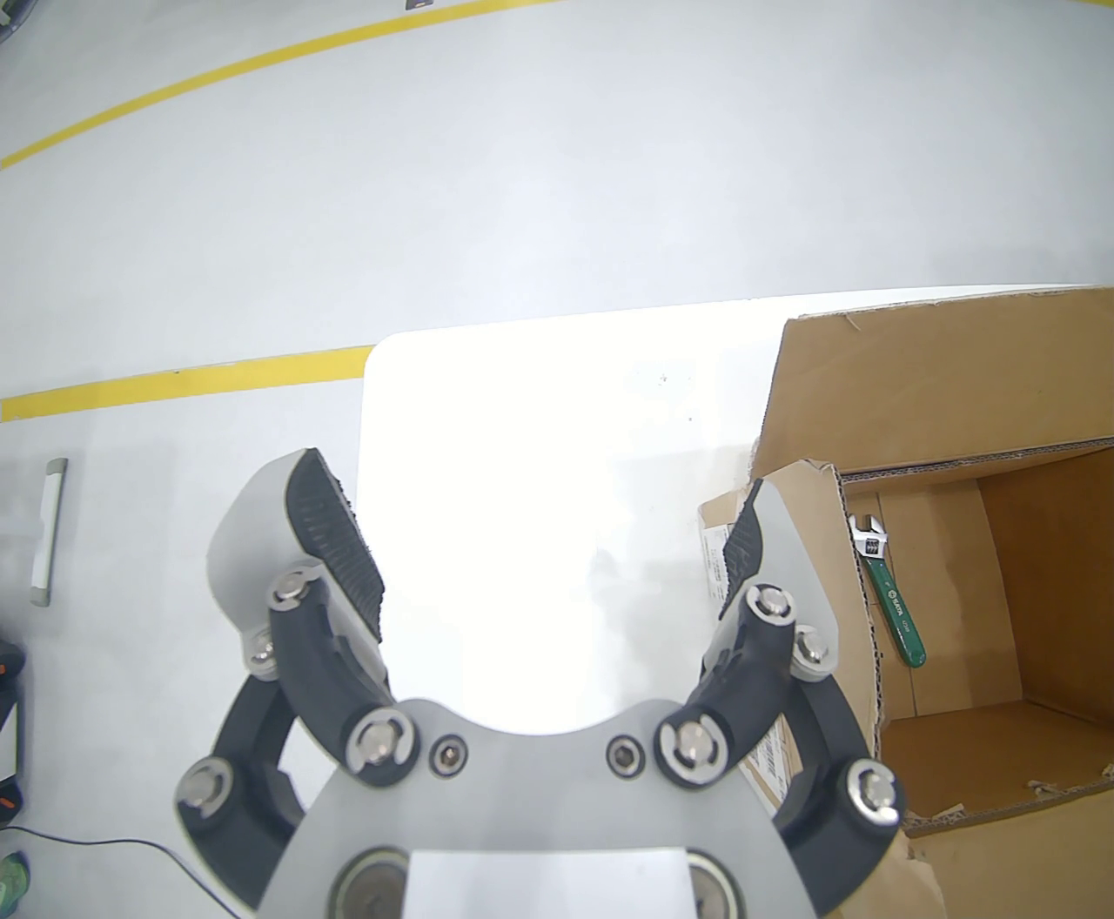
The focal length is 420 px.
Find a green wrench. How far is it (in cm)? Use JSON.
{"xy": [890, 600], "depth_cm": 38.9}
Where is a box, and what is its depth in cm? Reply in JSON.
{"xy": [941, 383], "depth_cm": 22.9}
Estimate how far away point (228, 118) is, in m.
1.518
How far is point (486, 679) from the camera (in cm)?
43.5
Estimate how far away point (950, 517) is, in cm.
40.1
